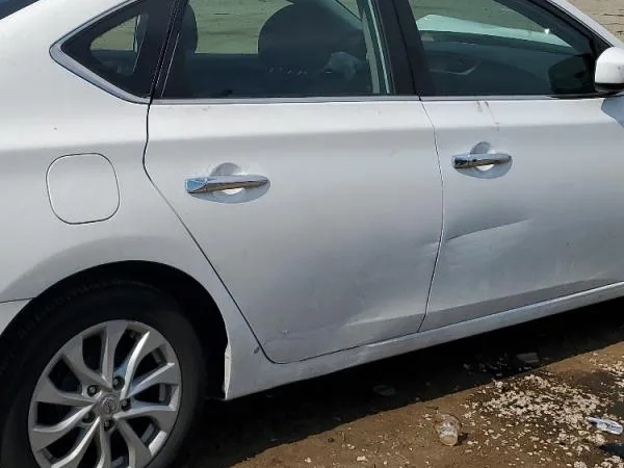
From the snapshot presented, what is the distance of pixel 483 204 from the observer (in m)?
4.00

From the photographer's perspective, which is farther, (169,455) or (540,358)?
(540,358)

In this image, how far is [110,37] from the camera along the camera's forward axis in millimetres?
3213

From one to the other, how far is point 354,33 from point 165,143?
0.96 metres

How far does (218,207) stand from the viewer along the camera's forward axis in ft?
10.8

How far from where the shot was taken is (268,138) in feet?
11.2

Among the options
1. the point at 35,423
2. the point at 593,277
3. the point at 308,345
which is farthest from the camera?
the point at 593,277

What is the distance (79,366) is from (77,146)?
624 mm

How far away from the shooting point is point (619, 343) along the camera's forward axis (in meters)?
5.03

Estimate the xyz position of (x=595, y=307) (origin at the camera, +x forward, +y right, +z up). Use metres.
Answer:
(5.50, 1.35, -0.35)

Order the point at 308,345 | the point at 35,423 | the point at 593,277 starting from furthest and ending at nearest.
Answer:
the point at 593,277
the point at 308,345
the point at 35,423

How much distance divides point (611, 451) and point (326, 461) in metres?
1.01

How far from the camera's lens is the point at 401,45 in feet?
12.8

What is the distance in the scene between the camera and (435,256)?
12.8ft

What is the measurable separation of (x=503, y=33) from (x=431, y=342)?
1.28m

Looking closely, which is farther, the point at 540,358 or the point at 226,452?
the point at 540,358

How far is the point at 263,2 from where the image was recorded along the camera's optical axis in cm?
378

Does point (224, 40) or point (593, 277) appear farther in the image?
point (593, 277)

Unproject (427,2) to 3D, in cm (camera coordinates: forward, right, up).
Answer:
(408, 41, 83)

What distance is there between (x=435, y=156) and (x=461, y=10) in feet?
2.51

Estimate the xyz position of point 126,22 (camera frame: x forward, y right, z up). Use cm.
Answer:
(325, -55, 62)

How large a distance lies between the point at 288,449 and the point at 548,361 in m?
1.43

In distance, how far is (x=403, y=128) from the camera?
3.77 meters
